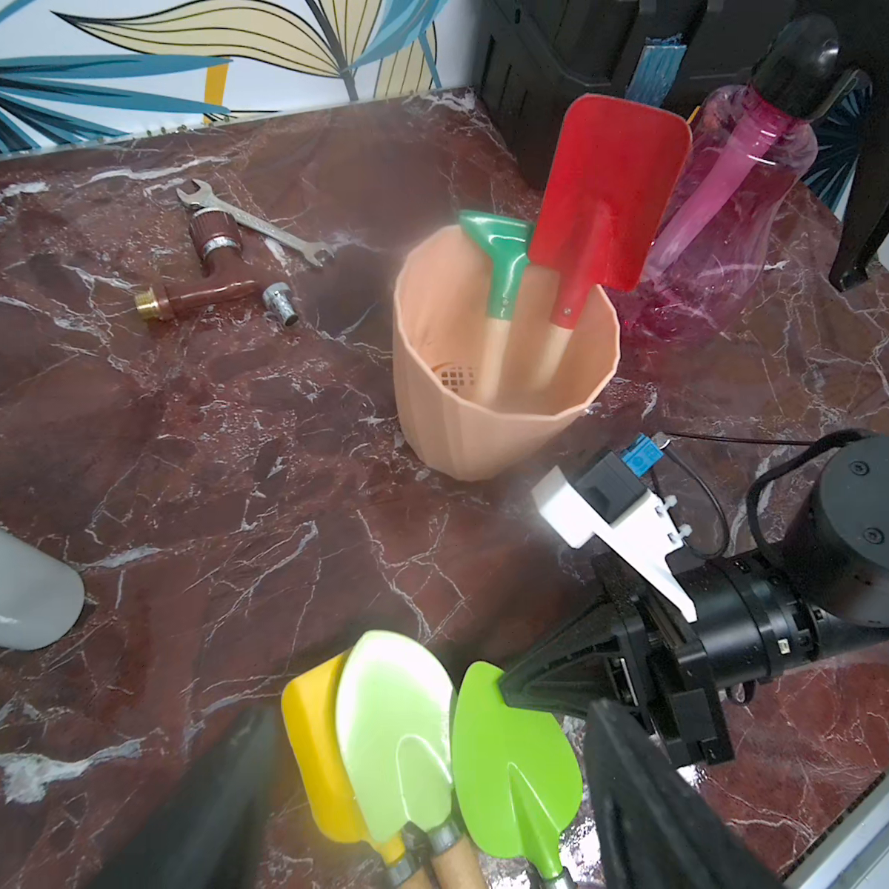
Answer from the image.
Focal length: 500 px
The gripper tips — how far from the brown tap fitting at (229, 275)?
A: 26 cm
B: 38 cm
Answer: B
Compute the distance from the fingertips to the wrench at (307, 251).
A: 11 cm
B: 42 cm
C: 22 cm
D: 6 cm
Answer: B
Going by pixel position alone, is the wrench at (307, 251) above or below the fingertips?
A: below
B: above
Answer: B
